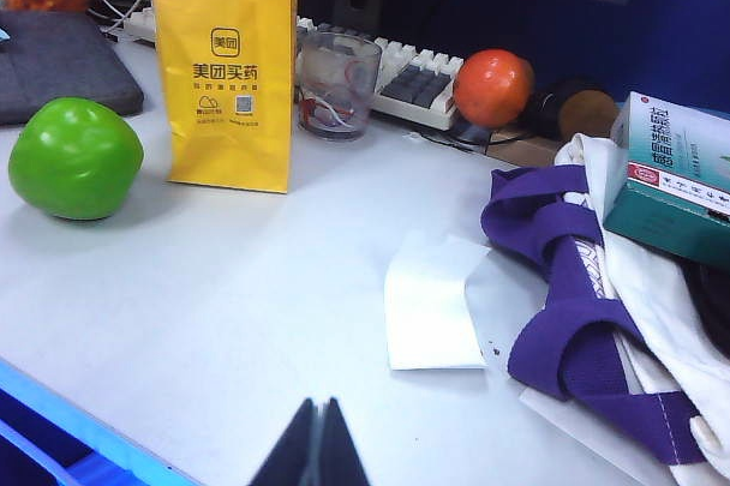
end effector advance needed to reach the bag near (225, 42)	31.7 cm.
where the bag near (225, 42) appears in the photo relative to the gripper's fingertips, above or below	Above.
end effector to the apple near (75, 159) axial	23.7 cm.
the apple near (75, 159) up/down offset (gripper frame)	Down by 7.7 cm.
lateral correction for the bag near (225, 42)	Left.
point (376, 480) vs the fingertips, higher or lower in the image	Lower.
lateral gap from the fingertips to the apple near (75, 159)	Left by 18.0 cm.
